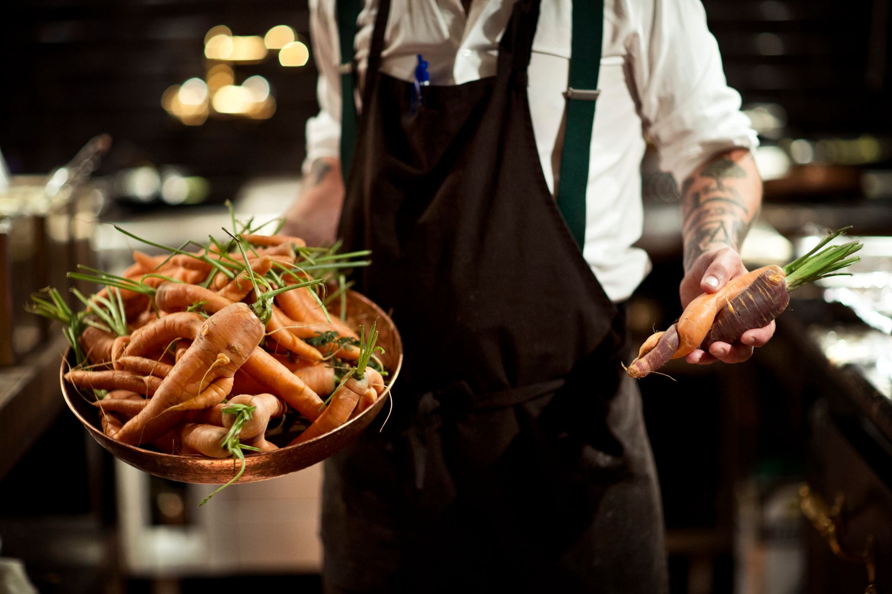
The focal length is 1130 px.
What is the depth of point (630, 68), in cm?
131.8
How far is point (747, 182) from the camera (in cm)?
130.9
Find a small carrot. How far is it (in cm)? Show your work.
Location: (740, 306)
Endpoints: (626, 370), (856, 242)
Apparent size = sqrt((856 - 626)**2 + (370 - 242)**2) = 263 px
True size ~ 25.6 cm
Depth = focal length * true size / apparent size = 1130 * 25.6 / 263 = 110.0 cm
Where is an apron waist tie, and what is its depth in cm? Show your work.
Location: (457, 408)
Endpoints: (412, 461), (562, 377)
Apparent size = sqrt((562 - 412)**2 + (461 - 377)**2) = 172 px
True size ~ 20.0 cm
Depth = focal length * true size / apparent size = 1130 * 20.0 / 172 = 131.4 cm
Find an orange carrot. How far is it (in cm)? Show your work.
Location: (200, 372)
Endpoints: (132, 443), (253, 313)
Apparent size = sqrt((253 - 132)**2 + (443 - 313)**2) = 178 px
True size ~ 17.0 cm
Depth = focal length * true size / apparent size = 1130 * 17.0 / 178 = 107.9 cm
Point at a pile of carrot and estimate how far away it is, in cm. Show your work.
Location: (221, 345)
Endpoints: (31, 308), (379, 348)
Apparent size = sqrt((379 - 31)**2 + (348 - 308)**2) = 350 px
True size ~ 35.9 cm
Depth = focal length * true size / apparent size = 1130 * 35.9 / 350 = 115.9 cm
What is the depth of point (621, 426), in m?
1.335
